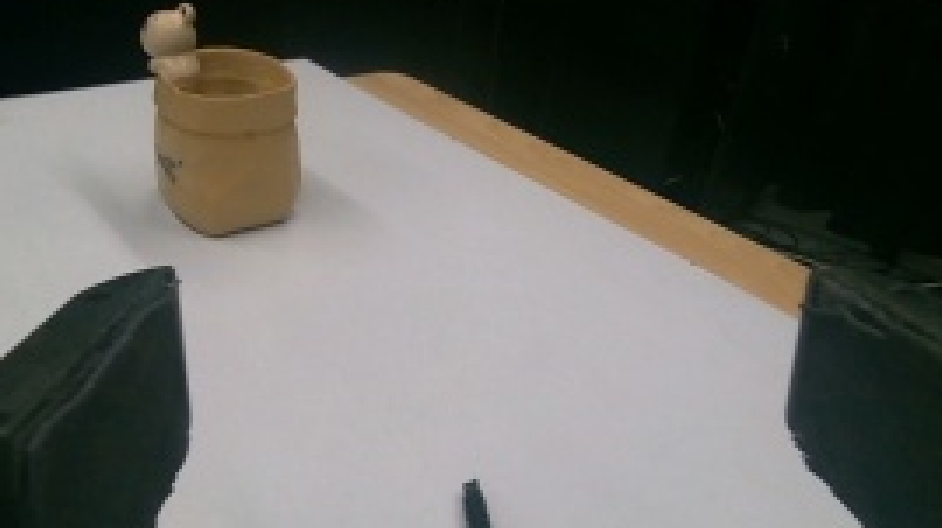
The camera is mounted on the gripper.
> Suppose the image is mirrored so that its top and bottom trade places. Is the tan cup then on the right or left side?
left
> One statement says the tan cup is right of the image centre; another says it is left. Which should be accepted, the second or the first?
the second
